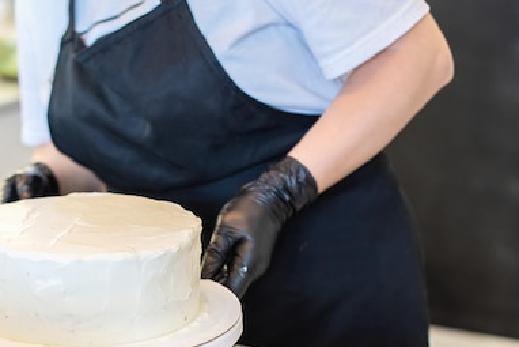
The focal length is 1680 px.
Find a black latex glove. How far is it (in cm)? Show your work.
Position in the image: (256, 223)
Edges: (215, 279), (299, 162)
Apparent size = √((299 - 215)² + (279 - 162)²) = 144 px
Actual size ≈ 14.8 cm
Depth = focal length · actual size / apparent size = 1680 · 14.8 / 144 = 172.7 cm
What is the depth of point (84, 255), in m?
1.427
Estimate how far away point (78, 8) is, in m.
1.906
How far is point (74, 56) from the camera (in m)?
1.905
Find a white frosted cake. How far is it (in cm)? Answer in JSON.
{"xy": [82, 270], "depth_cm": 142.6}
